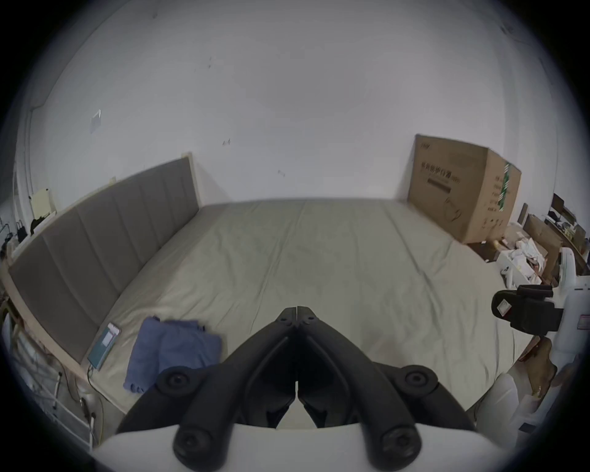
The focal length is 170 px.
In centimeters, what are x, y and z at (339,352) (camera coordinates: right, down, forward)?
(1.9, 4.9, 6.2)

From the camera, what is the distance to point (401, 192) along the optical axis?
110.8 centimetres

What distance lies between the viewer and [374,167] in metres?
1.02

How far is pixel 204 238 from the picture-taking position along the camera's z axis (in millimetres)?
712

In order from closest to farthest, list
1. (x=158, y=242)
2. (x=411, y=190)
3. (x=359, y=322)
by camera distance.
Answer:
(x=359, y=322) < (x=158, y=242) < (x=411, y=190)

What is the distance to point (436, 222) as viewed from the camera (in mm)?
818

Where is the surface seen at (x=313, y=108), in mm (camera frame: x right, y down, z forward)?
(108, -748, 833)

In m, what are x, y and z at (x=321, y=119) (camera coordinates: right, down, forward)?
(0.152, -0.689, 0.869)

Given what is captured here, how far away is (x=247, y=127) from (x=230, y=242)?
0.70 metres

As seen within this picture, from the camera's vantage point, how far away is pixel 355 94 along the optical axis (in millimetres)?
774

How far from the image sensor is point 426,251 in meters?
0.58

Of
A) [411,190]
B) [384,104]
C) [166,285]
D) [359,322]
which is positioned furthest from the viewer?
[411,190]

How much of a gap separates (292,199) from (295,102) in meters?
0.60

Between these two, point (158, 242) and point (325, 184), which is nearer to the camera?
point (158, 242)

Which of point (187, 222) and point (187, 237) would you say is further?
point (187, 222)

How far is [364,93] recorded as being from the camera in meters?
0.77

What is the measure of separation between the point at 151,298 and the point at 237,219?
1.848 ft

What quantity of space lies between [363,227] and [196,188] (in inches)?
41.98

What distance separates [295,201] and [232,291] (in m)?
0.72

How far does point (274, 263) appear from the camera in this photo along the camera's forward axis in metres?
0.56

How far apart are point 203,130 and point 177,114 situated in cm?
25.2

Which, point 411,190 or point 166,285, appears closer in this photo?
point 166,285

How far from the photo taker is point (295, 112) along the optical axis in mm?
846
